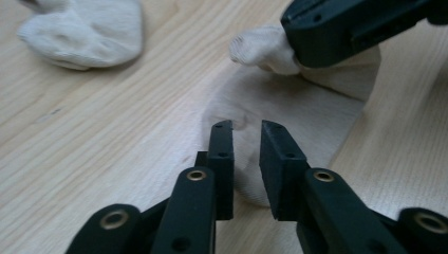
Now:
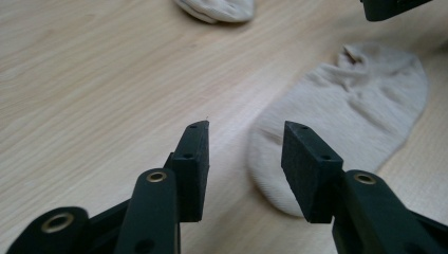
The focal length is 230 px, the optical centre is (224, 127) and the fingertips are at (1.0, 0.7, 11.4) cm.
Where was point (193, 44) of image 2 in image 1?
[55, 110]
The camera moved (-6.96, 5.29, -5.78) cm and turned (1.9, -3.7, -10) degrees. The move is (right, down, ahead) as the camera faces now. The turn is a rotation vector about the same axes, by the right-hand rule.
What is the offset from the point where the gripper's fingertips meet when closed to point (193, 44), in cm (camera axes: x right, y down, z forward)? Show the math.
In image 1: (55, 110)
Lens distortion: small
Corrected for the turn = (55, 110) rotated by (-1.9, 3.7, 10) degrees = (82, 92)
Shift in x = 82 − 193 = -111 px
Pixels from centre = 82 − 224 = -142 px
Depth = (focal length × move right − pixels from centre × move ahead) / shift = (230 × (-6.96) − (-142) × (-5.78)) / (-111) = (-1600.8 − 820.76) / (-111) = -2421.56 / (-111) = 21.8 cm
Right of the camera = (x − centre x) × depth / focal length = (193 − 224) × 21.8 / 230 = -2.9 cm
Down from the camera = (y − centre y) × depth / focal length = (44 − 127) × 21.8 / 230 = -7.9 cm
From the fingertips = (right, down, depth) − fingertips = (-2.9, -7.9, 21.8) − (1.0, 0.7, 11.4) = (-3.9, -8.6, 10.4) cm
If I closed now, would that point be between the fingertips? no
